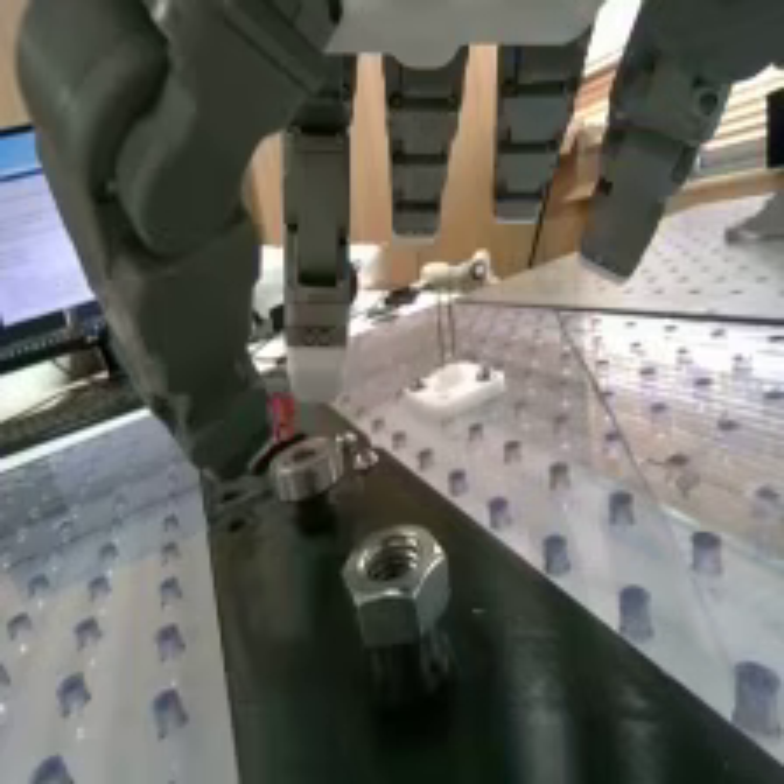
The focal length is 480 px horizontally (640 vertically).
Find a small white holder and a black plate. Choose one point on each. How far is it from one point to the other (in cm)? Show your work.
Small white holder: at (456, 386), depth: about 22.9 cm
Black plate: at (509, 701), depth: about 8.4 cm
Offset across the image: about 4.4 cm
Depth offset = 22.9 - 8.4 = 14.5 cm
Total distance = sqrt(offset across the image^2 + depth offset^2) = sqrt(4.4^2 + 14.5^2) = 15.2 cm
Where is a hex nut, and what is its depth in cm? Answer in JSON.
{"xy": [397, 586], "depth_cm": 8.6}
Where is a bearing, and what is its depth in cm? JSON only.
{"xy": [309, 467], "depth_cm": 14.7}
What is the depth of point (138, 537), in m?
0.197
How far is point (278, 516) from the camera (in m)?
0.164
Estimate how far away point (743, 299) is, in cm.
25.9
